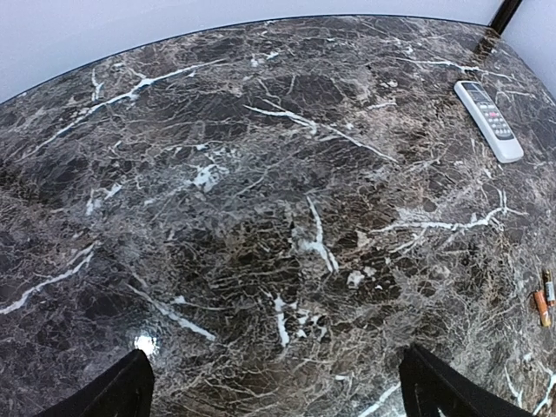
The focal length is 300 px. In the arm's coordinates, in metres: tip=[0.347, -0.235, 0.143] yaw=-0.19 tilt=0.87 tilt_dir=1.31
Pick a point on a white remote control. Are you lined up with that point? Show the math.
White remote control: pixel (481, 108)
Spot straight below the gripper: (263, 354)
Offset right in the image ≈ 0.292 m
Offset up in the image ≈ 0.266 m
Image right, in the arm's axes = (cos(yaw), sin(yaw)) = (cos(-0.19), sin(-0.19)) = (0.982, -0.189)
Image up, in the arm's axes = (-sin(yaw), cos(yaw)) = (0.189, 0.982)
Move = offset right × image right + offset up × image up = 0.292 × (0.982, -0.189) + 0.266 × (0.189, 0.982) = (0.337, 0.206) m
Goal = tip + move = (0.347, -0.235) + (0.337, 0.206) = (0.684, -0.029) m
Distance to move = √(0.337² + 0.206²) = 0.395 m
Lined up (within 0.02 m)? 0.395 ≥ 0.02, so no
